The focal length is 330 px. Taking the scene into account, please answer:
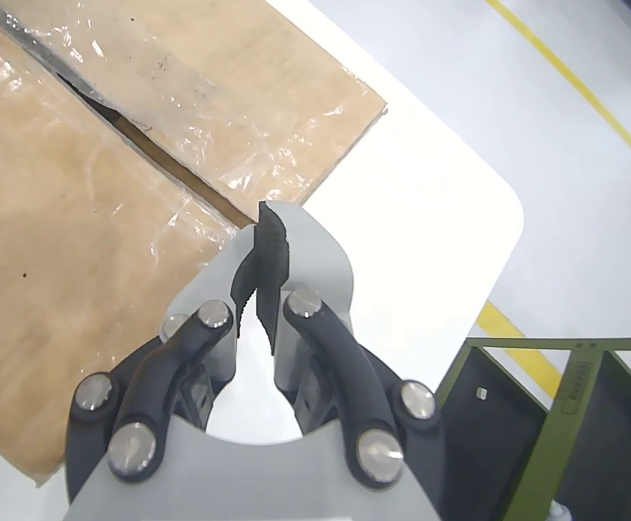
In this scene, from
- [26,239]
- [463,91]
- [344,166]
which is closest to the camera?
[26,239]

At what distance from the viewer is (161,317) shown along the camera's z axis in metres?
0.128

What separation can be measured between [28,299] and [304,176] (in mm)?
130

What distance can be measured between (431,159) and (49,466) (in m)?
0.434

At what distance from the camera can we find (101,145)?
0.131 m

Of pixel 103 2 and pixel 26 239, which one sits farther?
pixel 103 2

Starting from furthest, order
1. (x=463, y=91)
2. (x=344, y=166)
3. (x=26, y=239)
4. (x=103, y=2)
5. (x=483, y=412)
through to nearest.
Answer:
1. (x=463, y=91)
2. (x=483, y=412)
3. (x=344, y=166)
4. (x=103, y=2)
5. (x=26, y=239)

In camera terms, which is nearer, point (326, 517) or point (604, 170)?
point (326, 517)

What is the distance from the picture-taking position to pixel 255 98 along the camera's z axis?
0.164m

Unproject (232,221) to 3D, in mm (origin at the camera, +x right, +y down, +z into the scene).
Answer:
(-39, -17, 145)

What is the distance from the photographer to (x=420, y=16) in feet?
4.669

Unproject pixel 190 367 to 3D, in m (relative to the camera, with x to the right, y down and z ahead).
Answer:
(-0.029, 0.025, 0.075)

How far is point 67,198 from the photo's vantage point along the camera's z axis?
0.122 metres

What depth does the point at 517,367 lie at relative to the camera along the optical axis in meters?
1.208

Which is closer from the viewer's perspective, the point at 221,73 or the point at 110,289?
the point at 110,289

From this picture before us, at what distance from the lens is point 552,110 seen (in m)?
1.605

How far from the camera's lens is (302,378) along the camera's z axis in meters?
0.092

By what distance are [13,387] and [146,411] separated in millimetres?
92

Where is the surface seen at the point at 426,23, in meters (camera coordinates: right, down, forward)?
(0.501, -1.057, 1.426)

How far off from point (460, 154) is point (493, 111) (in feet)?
4.191

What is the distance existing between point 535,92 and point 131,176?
6.537 ft

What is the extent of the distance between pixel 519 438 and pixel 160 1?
1231 millimetres

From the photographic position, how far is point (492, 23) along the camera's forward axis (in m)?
1.596
